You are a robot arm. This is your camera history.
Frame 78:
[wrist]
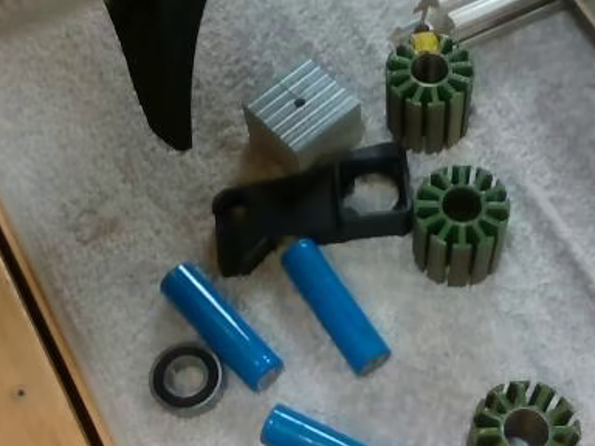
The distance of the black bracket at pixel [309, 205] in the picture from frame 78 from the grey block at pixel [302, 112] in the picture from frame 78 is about 0.043 metres.
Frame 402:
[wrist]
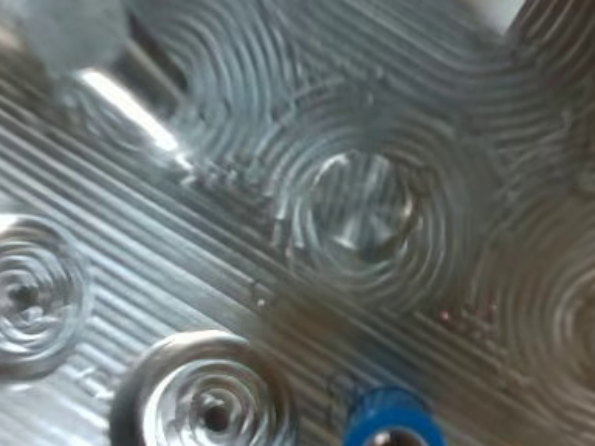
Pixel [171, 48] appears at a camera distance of 0.198 metres.
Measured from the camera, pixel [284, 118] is 0.197 metres away.
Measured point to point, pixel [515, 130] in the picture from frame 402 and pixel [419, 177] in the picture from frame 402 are 0.022 metres apart.
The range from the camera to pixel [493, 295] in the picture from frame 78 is 0.404 metres.
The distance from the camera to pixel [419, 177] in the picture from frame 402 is 0.196 metres.
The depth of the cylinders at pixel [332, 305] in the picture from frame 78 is 0.394 metres.
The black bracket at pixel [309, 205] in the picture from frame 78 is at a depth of 0.416 metres.
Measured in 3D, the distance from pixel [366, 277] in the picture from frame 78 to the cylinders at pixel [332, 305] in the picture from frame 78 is 0.027 metres.
